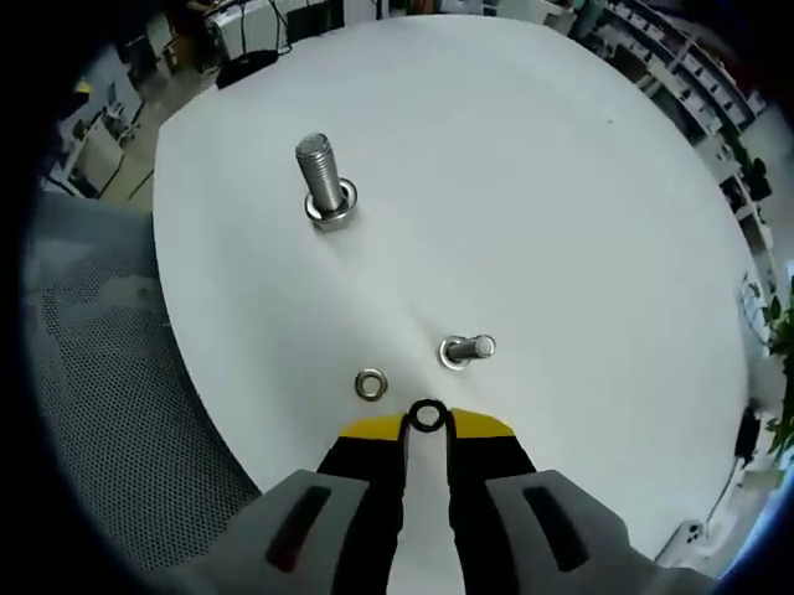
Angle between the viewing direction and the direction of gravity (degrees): 15
